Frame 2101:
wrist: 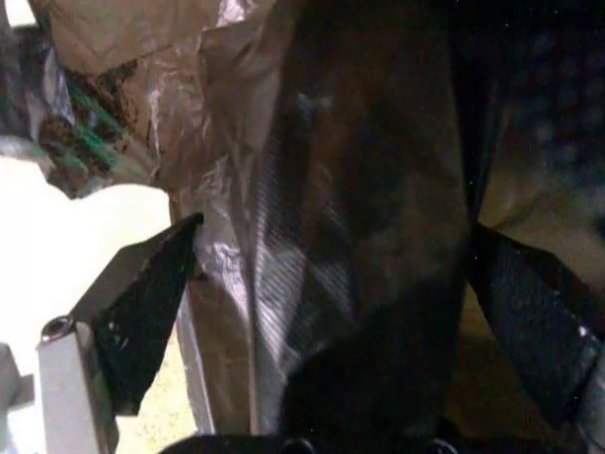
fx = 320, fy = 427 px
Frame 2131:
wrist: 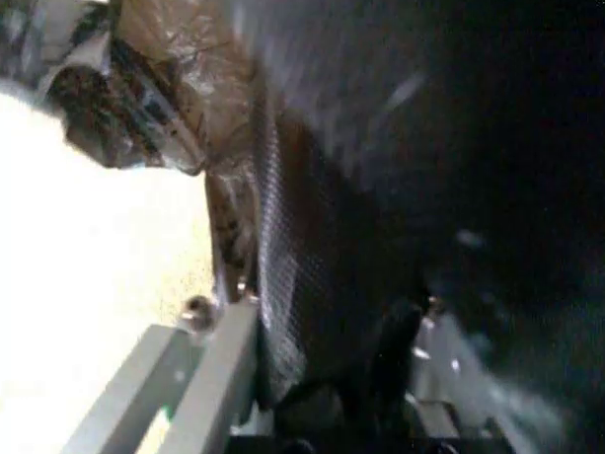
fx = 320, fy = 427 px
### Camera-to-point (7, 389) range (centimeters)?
27.3

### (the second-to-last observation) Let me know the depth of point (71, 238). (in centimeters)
30.0

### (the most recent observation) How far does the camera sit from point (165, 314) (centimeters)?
31.2

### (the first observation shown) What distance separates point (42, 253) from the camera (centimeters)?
29.2

